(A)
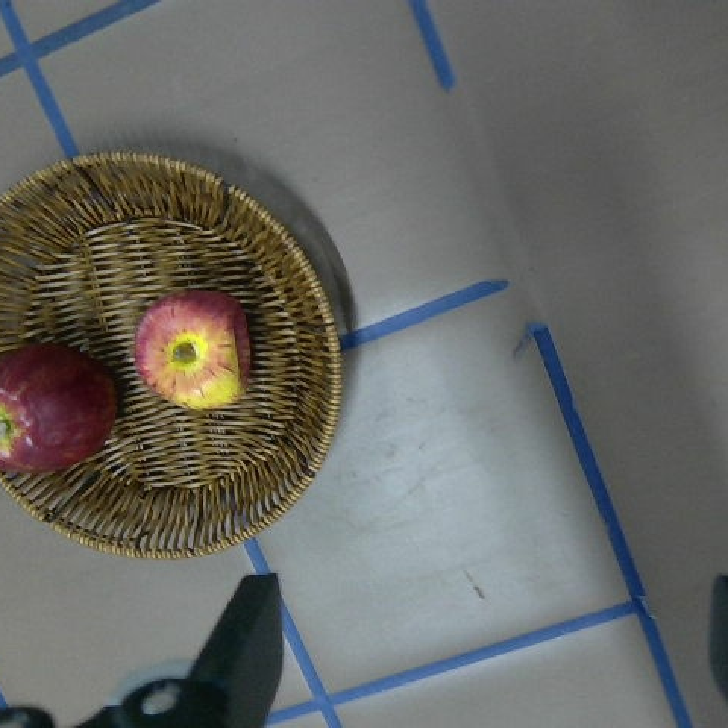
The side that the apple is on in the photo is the left.
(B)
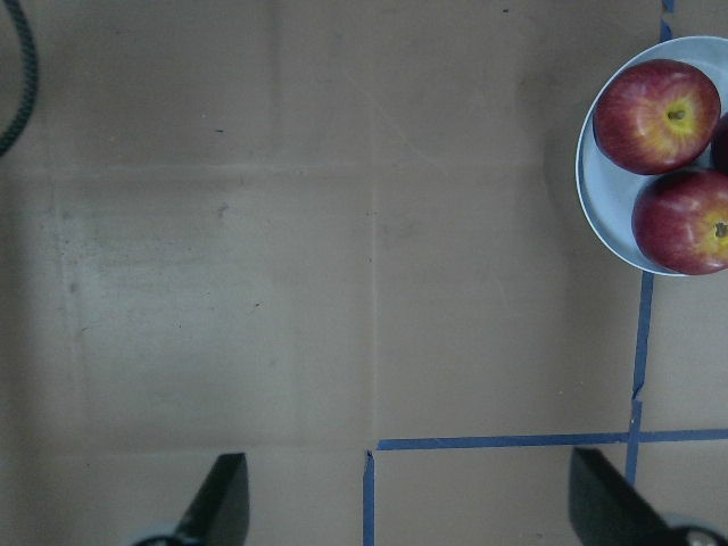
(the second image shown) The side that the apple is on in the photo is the right.
